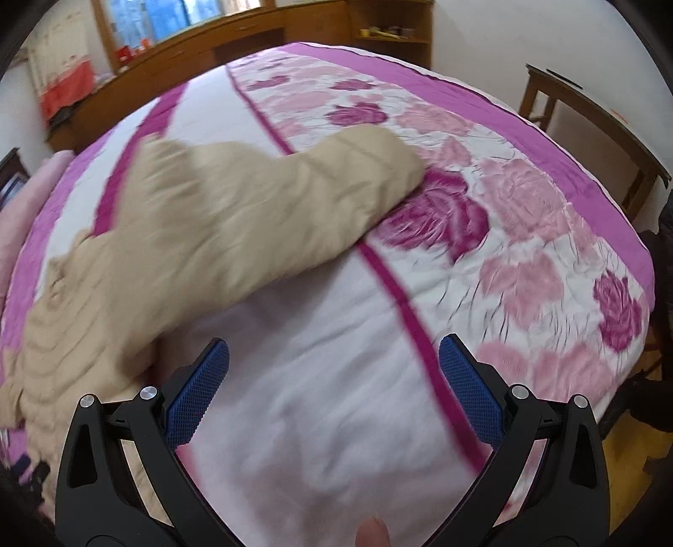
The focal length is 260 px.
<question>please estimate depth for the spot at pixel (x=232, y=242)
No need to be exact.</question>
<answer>About 15 centimeters</answer>
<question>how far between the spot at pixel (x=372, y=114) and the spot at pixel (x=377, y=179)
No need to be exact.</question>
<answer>About 19 centimeters</answer>
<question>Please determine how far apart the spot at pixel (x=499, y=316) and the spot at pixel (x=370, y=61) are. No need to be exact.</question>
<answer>About 73 centimeters</answer>
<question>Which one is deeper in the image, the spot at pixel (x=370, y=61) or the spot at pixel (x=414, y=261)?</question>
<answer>The spot at pixel (x=370, y=61)</answer>
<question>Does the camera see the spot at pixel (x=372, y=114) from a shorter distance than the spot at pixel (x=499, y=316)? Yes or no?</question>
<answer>No</answer>
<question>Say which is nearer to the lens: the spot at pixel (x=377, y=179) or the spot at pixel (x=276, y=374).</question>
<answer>The spot at pixel (x=276, y=374)</answer>
